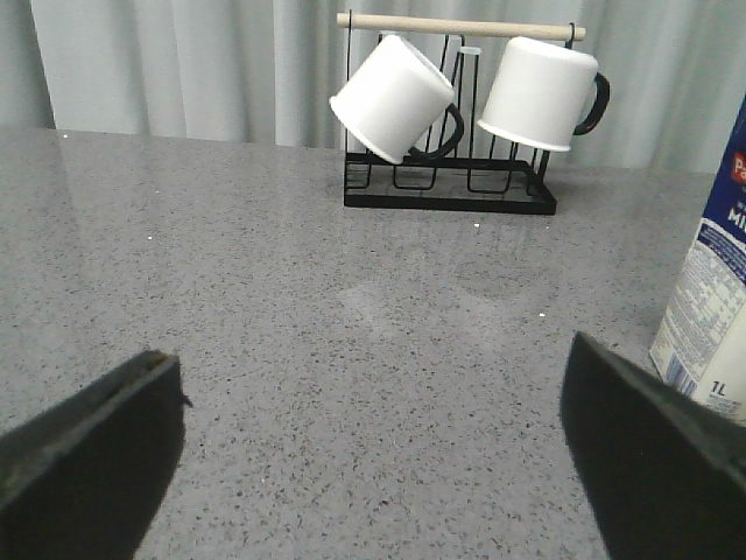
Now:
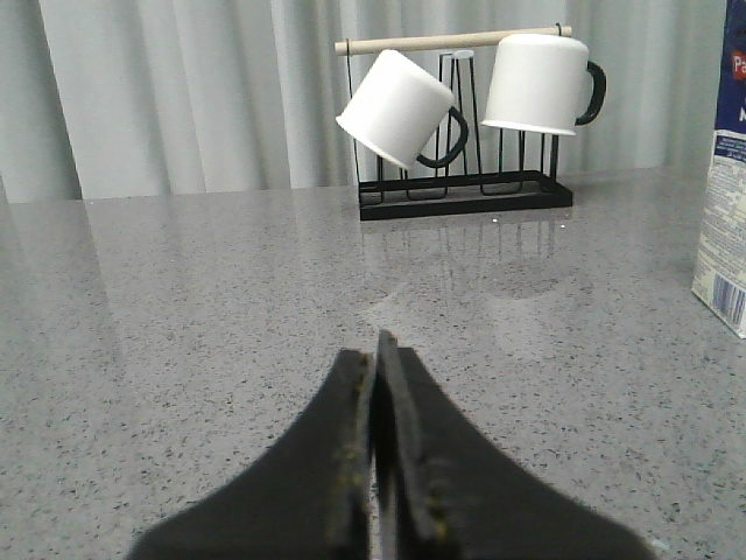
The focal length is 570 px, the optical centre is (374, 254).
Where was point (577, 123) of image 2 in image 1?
[574, 134]
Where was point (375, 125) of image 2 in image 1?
[368, 118]
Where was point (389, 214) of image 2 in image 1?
[373, 202]
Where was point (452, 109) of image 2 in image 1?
[451, 106]
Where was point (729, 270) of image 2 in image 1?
[686, 356]
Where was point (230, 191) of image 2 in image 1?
[211, 139]
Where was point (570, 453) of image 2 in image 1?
[509, 551]
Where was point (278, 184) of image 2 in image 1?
[262, 138]
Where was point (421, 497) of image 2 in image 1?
on the gripper
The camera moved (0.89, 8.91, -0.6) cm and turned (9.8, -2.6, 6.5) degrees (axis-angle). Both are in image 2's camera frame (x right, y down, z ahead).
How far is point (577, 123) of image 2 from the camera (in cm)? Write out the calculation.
Match in image 1: (574, 134)
Lens distortion: small
Without the rotation = (574, 134) rotated by (-9.8, 2.6, -6.5) degrees = (589, 209)
Disparity in y = 209 - 123 = 86 px
Pixels from centre = 209 - 254 = -45 px
Depth = (focal length * move down - pixels from centre * move ahead) / disparity = (570 * 8.91 - (-45) * (-0.6)) / 86 = (5078.7 - 27) / 86 = 5051.7 / 86 = 58.7 cm
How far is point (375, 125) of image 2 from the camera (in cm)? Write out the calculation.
Match in image 1: (368, 118)
Lens distortion: small
Without the rotation = (368, 118) rotated by (-9.8, 2.6, -6.5) degrees = (384, 218)
Disparity in y = 218 - 125 = 93 px
Pixels from centre = 218 - 254 = -36 px
Depth = (focal length * move down - pixels from centre * move ahead) / disparity = (570 * 8.91 - (-36) * (-0.6)) / 93 = (5078.7 - 21.6) / 93 = 5057.1 / 93 = 54.4 cm
